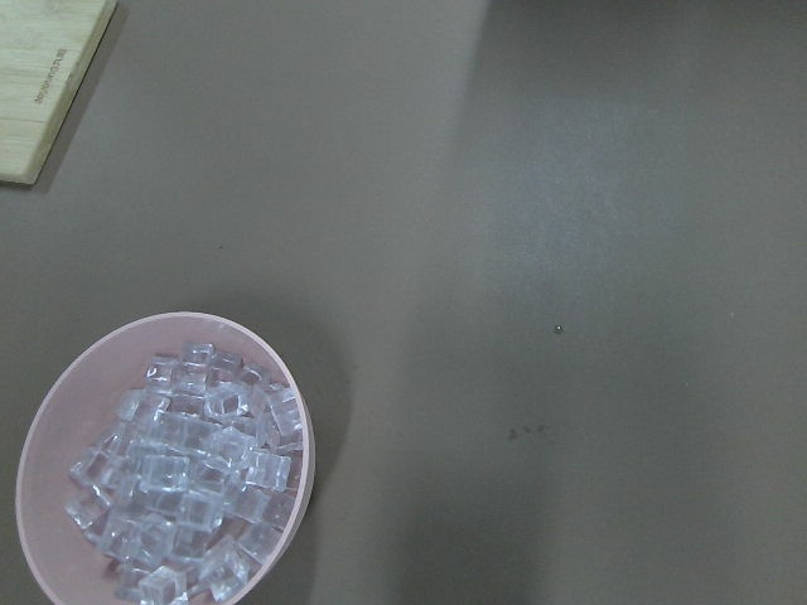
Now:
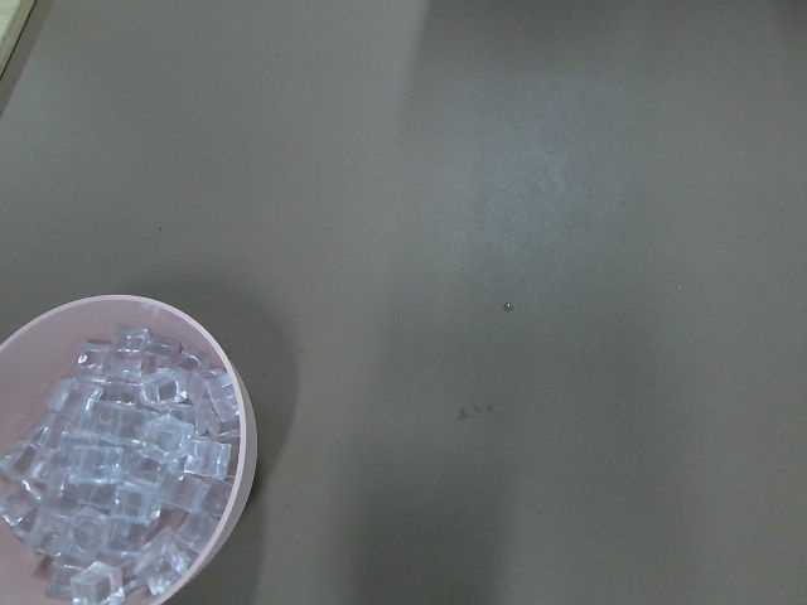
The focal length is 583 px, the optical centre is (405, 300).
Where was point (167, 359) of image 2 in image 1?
[229, 374]
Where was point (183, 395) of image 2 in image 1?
[244, 408]
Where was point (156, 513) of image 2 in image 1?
[218, 521]
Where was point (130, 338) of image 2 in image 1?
[196, 352]
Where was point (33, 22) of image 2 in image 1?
[103, 48]
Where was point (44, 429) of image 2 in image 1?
[114, 437]
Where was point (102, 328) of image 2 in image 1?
[170, 342]
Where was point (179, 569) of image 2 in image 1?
[240, 576]
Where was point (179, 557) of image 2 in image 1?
[240, 565]
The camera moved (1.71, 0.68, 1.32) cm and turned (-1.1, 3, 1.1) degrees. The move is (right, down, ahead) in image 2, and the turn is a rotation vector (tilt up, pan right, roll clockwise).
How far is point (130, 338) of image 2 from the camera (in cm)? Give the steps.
Same point in image 1: (196, 352)
Lens distortion: small
Corrected for the turn = (196, 352) rotated by (1.1, -3, -1.1) degrees = (162, 346)
Shift in x = 162 - 130 = 32 px
Pixels from centre = 162 - 405 = -243 px
Depth = (focal length × move right - pixels from centre × move ahead) / shift = (583 × 1.71 - (-243) × 1.32) / 32 = (996.93 - (-320.76)) / 32 = 1317.69 / 32 = 41.2 cm
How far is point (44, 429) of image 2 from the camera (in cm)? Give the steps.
Same point in image 1: (114, 437)
Lens distortion: small
Corrected for the turn = (114, 437) rotated by (1.1, -3, -1.1) degrees = (79, 435)
Shift in x = 79 - 44 = 35 px
Pixels from centre = 79 - 405 = -326 px
Depth = (focal length × move right - pixels from centre × move ahead) / shift = (583 × 1.71 - (-326) × 1.32) / 35 = (996.93 - (-430.32)) / 35 = 1427.25 / 35 = 40.8 cm
